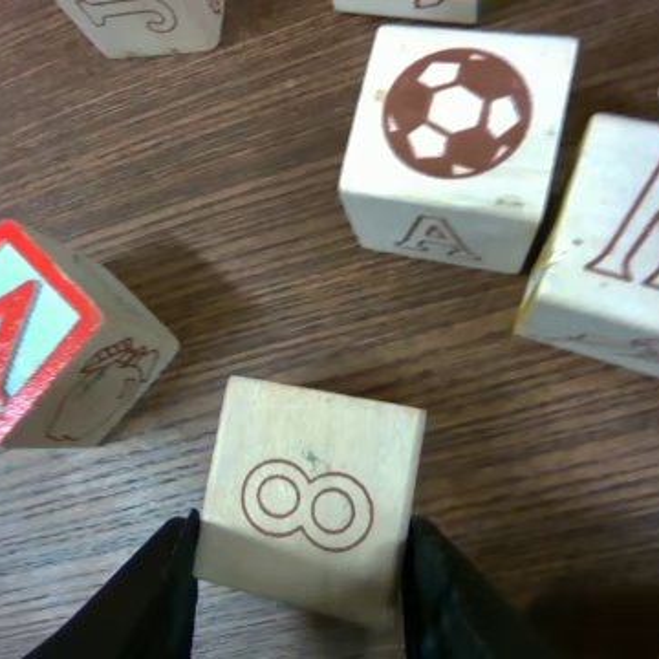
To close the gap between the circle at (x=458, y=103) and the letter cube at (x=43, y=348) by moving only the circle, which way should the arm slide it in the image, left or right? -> Left.
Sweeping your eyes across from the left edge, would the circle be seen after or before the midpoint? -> After.
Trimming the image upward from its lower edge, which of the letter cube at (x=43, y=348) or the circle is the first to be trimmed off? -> The letter cube.
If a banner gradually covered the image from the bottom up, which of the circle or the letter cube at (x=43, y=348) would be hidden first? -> The letter cube.
